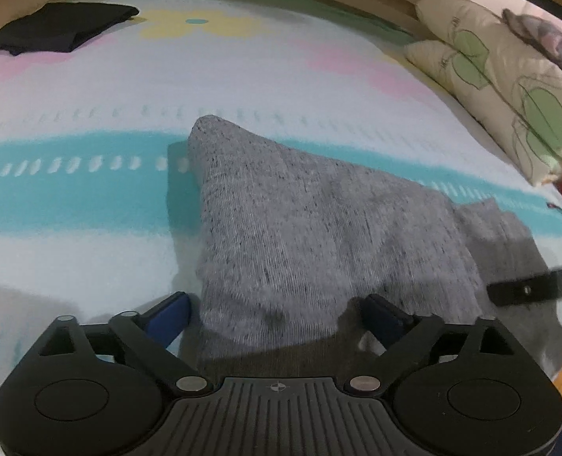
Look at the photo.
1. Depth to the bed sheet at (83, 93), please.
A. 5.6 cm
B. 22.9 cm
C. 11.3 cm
B
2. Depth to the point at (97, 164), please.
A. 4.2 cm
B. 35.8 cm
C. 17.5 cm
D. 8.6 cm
C
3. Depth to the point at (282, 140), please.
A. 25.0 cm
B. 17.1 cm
A
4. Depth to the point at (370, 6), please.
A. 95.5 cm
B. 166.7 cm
A
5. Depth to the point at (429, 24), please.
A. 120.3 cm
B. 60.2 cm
B
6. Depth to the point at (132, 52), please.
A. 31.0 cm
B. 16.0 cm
A
